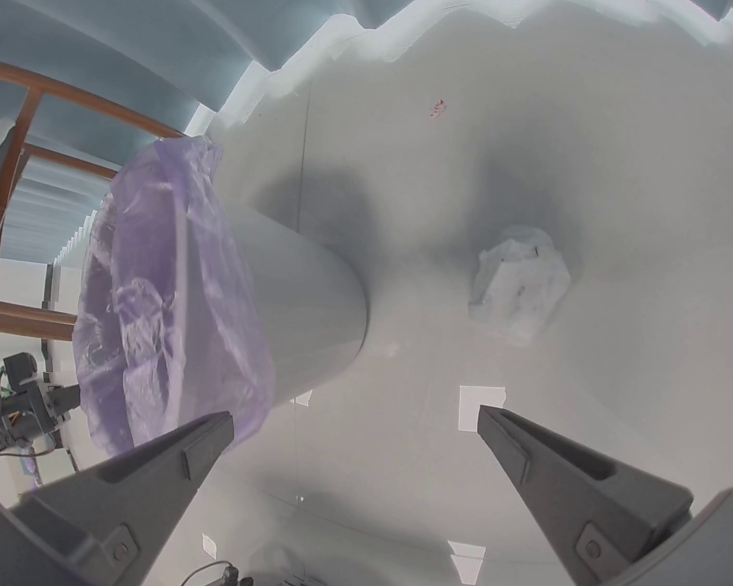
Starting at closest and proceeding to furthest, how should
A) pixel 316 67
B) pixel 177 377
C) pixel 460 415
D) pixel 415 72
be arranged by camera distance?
1. pixel 177 377
2. pixel 460 415
3. pixel 415 72
4. pixel 316 67

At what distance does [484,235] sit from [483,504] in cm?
29.8

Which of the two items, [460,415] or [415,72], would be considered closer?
[460,415]

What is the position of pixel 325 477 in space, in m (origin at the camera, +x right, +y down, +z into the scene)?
(-0.055, 0.254, 0.327)

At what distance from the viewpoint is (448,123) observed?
0.298 m

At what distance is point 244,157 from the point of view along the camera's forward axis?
456 millimetres

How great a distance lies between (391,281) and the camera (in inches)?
12.38

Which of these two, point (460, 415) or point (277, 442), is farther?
point (277, 442)

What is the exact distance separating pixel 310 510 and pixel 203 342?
0.381m

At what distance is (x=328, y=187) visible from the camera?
1.196 ft

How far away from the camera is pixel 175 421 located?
0.096 metres

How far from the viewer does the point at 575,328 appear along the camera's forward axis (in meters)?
0.229

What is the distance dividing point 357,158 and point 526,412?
0.369 metres

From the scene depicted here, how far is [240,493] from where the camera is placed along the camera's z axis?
1.289 ft

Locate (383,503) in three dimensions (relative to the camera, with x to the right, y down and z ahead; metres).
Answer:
(0.024, 0.265, 0.290)

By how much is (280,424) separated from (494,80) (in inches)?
22.02

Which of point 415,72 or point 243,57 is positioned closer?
point 415,72

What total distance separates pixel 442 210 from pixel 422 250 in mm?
52

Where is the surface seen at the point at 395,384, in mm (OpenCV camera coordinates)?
(34, 104, 301)

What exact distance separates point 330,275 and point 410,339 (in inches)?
4.56

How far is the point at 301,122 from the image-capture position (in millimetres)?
403

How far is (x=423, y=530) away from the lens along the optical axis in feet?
0.869

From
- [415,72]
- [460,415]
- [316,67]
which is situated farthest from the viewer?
[316,67]
